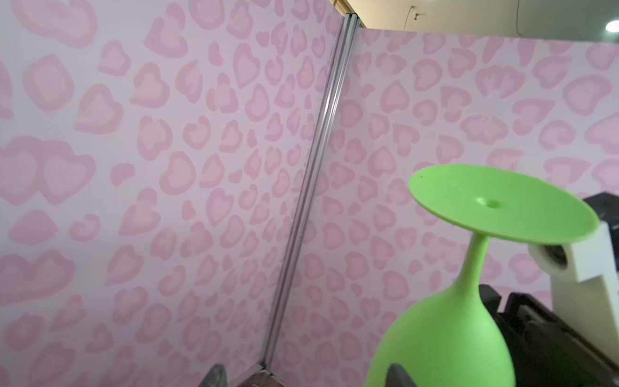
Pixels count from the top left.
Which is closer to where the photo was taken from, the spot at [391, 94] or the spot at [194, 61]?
the spot at [194, 61]
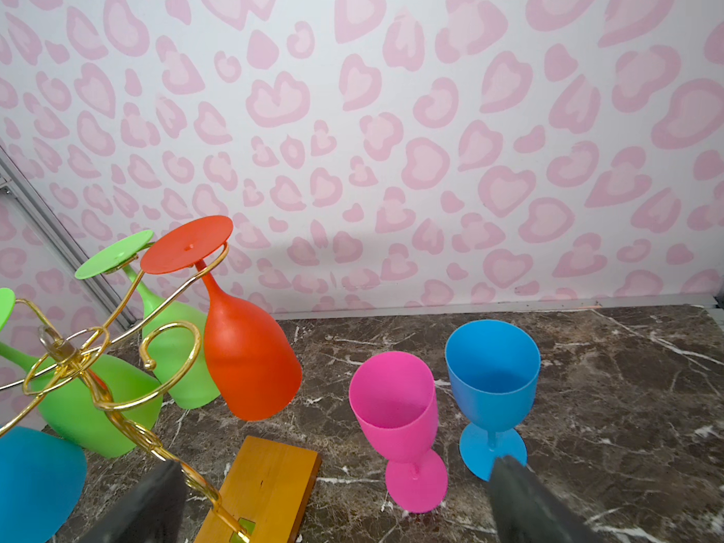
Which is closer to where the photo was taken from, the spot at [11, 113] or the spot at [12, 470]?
the spot at [12, 470]
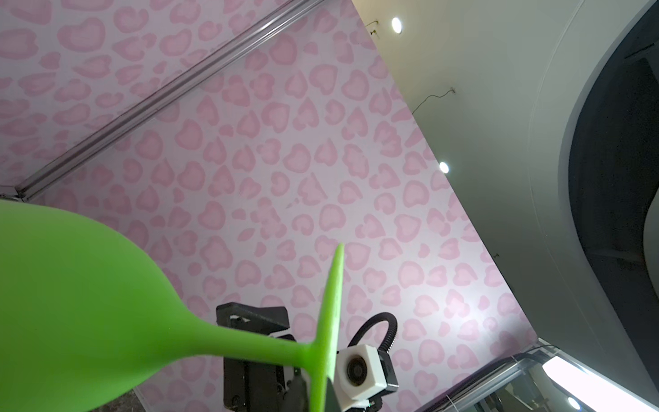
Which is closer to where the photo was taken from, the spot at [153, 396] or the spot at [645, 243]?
the spot at [153, 396]
